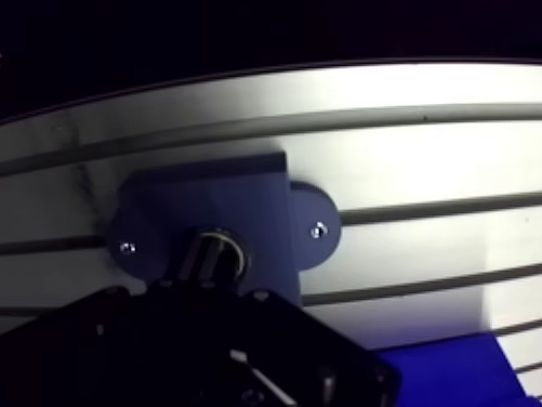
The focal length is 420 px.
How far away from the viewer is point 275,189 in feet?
0.562

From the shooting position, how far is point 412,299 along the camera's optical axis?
22.6 centimetres

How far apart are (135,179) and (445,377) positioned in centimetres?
20.2

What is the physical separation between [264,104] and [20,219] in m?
0.153

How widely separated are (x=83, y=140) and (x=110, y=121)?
0.018m

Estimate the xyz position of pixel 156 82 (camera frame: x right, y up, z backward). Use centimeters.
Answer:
(-5.2, 5.5, -17.8)

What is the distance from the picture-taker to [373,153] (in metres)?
0.188

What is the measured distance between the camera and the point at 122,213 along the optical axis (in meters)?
0.197

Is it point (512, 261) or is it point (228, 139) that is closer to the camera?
point (228, 139)

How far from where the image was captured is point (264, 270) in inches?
7.36

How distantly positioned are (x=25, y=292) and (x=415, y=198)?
0.242 metres

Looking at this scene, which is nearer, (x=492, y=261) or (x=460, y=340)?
(x=492, y=261)

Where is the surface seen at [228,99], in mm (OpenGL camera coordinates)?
(-19, 46, -178)

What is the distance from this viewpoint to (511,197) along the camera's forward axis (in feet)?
0.660

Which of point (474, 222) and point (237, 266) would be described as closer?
point (237, 266)

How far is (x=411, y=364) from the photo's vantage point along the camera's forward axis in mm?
230

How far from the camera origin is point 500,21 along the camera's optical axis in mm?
160

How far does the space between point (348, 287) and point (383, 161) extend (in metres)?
0.073

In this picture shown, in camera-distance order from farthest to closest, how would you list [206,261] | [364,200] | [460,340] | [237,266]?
[460,340], [364,200], [237,266], [206,261]

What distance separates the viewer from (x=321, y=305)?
9.00 inches

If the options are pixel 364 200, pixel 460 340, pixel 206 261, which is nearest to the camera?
pixel 206 261

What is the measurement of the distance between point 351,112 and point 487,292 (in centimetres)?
14.1

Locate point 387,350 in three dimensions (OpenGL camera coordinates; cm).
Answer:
(7.4, -9.3, -24.5)
